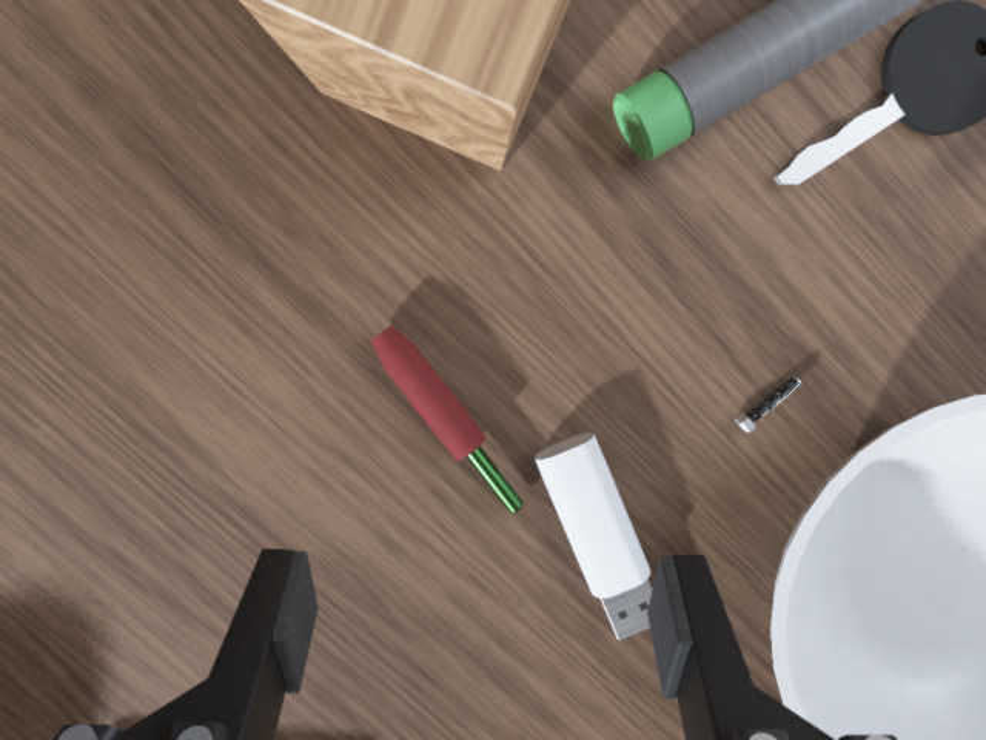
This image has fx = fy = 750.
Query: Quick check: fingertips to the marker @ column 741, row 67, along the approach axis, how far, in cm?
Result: 7.6
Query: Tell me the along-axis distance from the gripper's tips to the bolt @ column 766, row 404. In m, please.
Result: 0.052
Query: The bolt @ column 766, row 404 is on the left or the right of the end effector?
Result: right
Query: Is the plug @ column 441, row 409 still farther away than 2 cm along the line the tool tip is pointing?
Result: Yes.
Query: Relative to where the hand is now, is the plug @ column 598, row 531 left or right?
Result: right
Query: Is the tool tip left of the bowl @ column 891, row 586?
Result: Yes.
